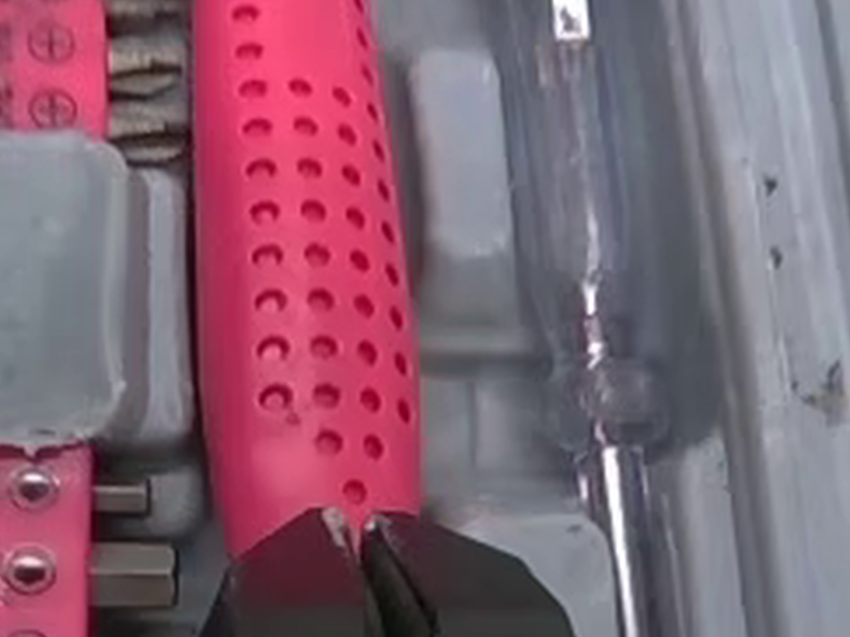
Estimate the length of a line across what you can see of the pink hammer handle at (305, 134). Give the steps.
Actual size ≈ 2.0 cm
Endpoints: (193, 142), (385, 130)
Size in the image = √((385 − 193)² + (142 − 130)²) = 192 px
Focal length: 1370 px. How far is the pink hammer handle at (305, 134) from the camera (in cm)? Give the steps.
Distance from the camera = focal length × actual size / size in the image = 1370 × 2.0 / 192 = 14.3 cm
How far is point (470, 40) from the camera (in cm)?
15.3
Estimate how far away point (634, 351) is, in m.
0.138
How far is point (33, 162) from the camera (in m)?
0.135
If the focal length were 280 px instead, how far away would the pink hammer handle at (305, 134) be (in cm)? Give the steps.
Distance from the camera = focal length × actual size / size in the image = 280 × 2.0 / 192 = 2.9 cm
